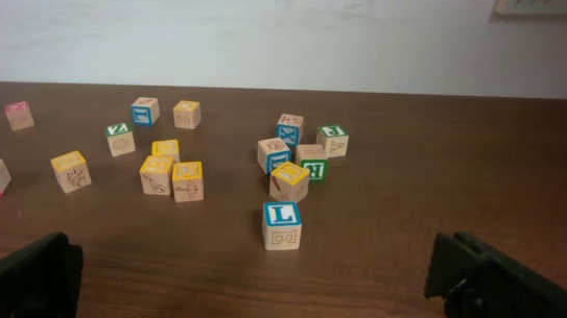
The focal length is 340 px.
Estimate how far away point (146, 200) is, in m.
0.365
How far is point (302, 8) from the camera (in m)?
0.552
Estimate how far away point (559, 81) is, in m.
0.567
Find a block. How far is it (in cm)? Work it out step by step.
Pixel: (281, 218)
Endpoints: (281, 202), (281, 249)
Apparent size = 249 - 202 = 47 px
Actual size ~ 4.2 cm
Depth = focal length * actual size / apparent size = 340 * 4.2 / 47 = 30.4 cm
